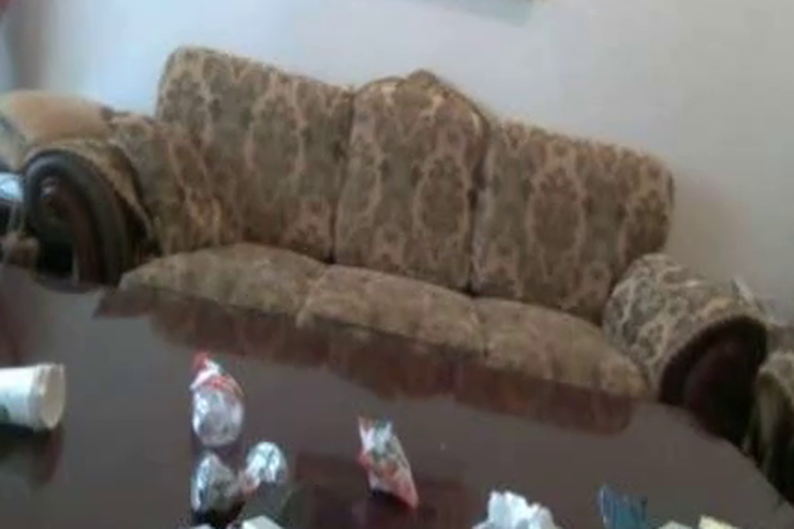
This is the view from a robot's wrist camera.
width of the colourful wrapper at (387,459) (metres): 0.063
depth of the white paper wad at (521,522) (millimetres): 846
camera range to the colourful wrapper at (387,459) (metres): 0.880
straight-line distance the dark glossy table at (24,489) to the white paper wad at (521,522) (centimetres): 64.5
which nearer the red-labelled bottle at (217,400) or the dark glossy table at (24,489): dark glossy table
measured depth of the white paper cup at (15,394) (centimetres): 82.4
